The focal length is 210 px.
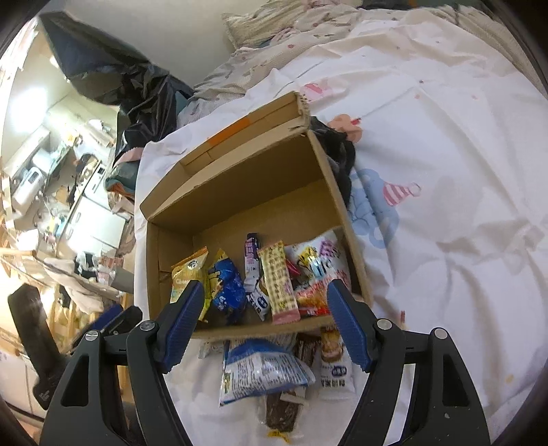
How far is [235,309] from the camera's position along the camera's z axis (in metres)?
0.255

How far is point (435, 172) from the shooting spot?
19.5cm

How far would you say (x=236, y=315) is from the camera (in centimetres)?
25.9

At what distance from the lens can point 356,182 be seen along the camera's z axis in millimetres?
282

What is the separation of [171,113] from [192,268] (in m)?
0.709

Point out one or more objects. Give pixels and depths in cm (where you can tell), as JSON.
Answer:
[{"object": "blue packet", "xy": [226, 285], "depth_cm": 28.8}, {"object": "white-and-red packet", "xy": [319, 268], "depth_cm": 19.5}, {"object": "checked wafer bar", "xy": [279, 285], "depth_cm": 22.0}, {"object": "purple bar", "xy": [252, 254]}, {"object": "open cardboard box", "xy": [308, 207], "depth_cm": 28.6}, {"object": "dark cloth", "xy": [339, 151], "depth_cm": 29.2}]

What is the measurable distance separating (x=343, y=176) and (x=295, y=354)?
231 mm

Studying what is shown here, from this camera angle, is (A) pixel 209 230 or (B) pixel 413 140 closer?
(B) pixel 413 140

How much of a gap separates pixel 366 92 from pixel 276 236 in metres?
0.342

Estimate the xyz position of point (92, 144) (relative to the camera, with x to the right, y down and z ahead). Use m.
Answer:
(-2.473, -1.196, 2.089)

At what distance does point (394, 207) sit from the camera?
0.223 metres

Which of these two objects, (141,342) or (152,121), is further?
(152,121)

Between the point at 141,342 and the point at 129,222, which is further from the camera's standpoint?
the point at 129,222

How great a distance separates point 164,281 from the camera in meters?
0.298

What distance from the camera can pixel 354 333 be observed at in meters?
0.074

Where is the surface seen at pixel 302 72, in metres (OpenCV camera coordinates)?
(0.120, -0.498, 0.532)

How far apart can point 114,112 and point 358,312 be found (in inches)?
161.77

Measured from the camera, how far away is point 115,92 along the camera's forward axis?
0.723 metres
